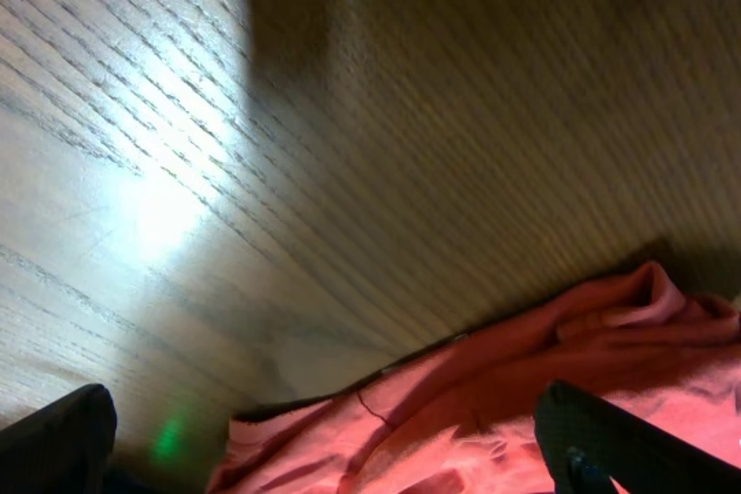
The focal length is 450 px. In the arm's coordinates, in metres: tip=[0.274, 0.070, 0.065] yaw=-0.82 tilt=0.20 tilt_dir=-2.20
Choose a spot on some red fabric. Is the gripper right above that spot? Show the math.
Red fabric: at (656, 347)
Going straight down, the gripper lands at: (315, 206)
Error right in the picture ≈ 0.129 m
Error up in the picture ≈ -0.046 m
Picture right, in the arm's axes = (cos(yaw), sin(yaw)) = (cos(-0.82), sin(-0.82)) = (0.682, -0.731)
Picture up, in the arm's axes = (-sin(yaw), cos(yaw)) = (0.731, 0.682)
Move = error right × picture right + error up × picture up = 0.129 × (0.682, -0.731) + (-0.046) × (0.731, 0.682) = (0.054, -0.126) m
New position = tip + move = (0.274, 0.070) + (0.054, -0.126) = (0.328, -0.056) m
Distance to move = √(0.054² + (-0.126)²) = 0.137 m
Lined up (within 0.02 m)? 0.137 ≥ 0.02, so no
